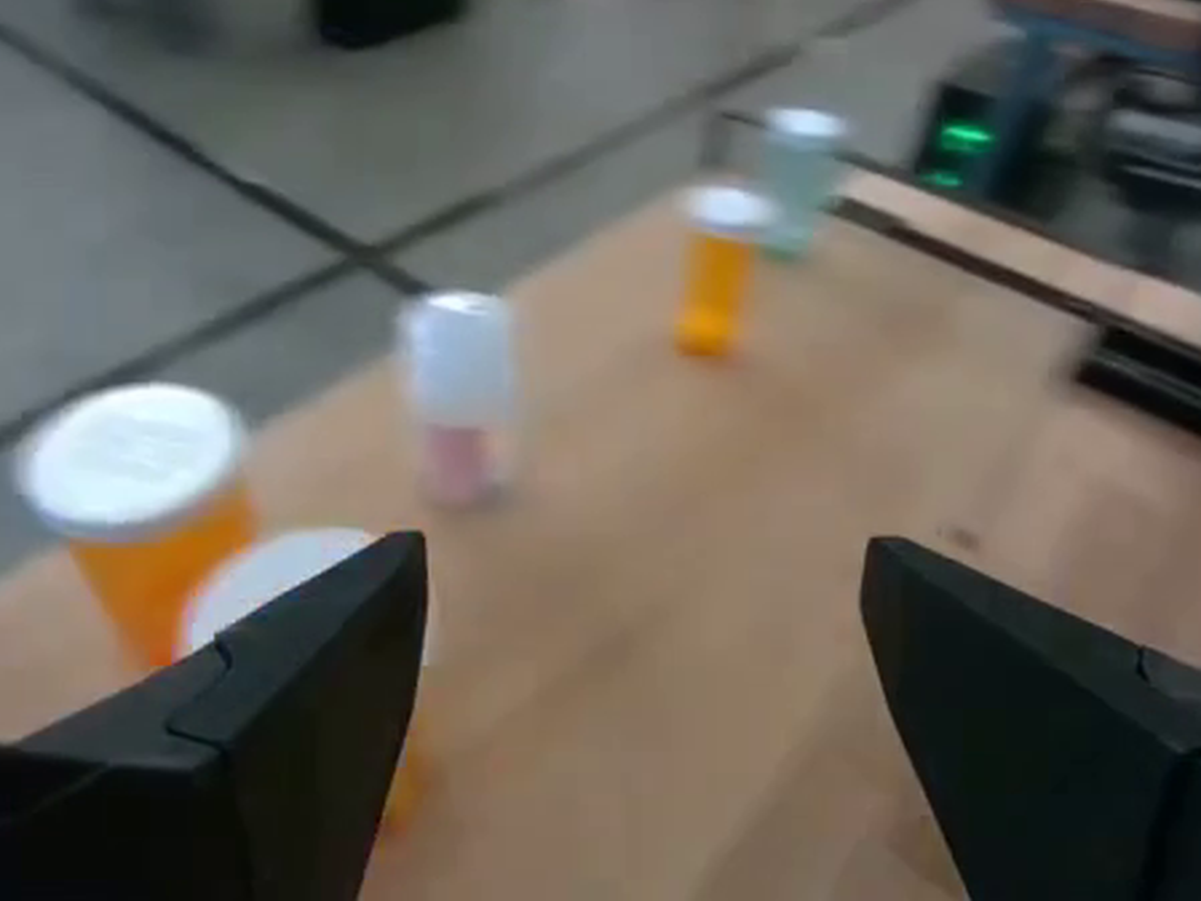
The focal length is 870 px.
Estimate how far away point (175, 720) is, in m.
0.060
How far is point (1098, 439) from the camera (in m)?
0.541
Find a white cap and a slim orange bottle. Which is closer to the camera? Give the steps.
White cap: at (135, 455), depth ≈ 19.4 cm
Slim orange bottle: at (728, 209), depth ≈ 30.4 cm
Compare the depths: 19.4 < 30.4
Closer: white cap
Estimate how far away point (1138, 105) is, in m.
2.472
